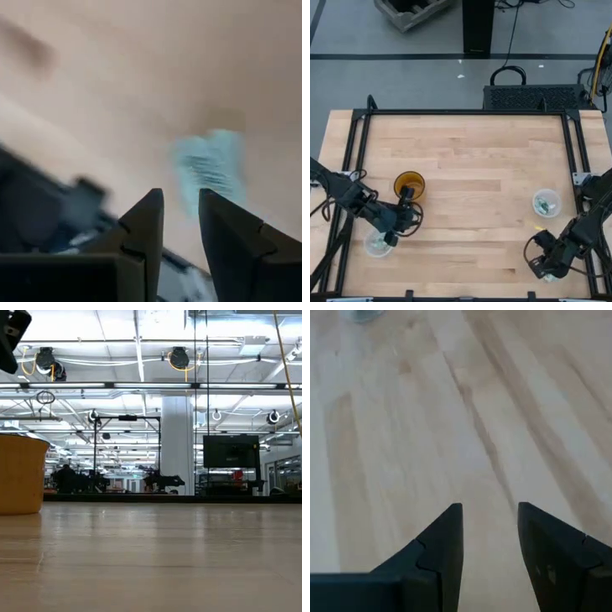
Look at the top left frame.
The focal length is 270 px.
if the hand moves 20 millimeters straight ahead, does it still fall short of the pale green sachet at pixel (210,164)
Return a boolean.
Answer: true
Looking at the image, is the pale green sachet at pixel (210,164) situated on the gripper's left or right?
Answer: My answer: right.
